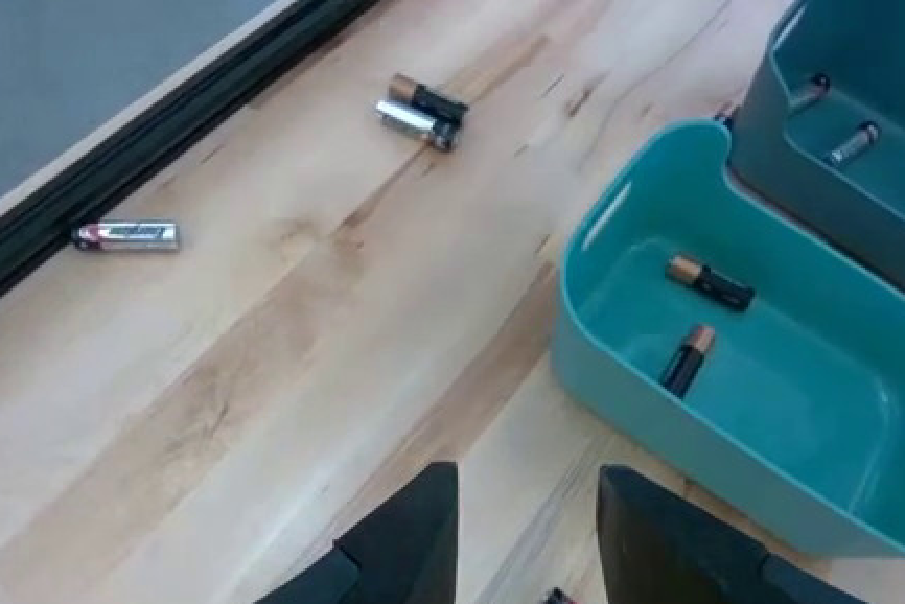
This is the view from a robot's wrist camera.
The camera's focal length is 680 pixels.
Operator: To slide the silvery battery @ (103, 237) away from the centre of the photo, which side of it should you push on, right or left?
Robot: right
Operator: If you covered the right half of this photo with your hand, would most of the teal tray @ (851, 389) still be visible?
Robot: no
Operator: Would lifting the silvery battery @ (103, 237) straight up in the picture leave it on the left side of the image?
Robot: yes
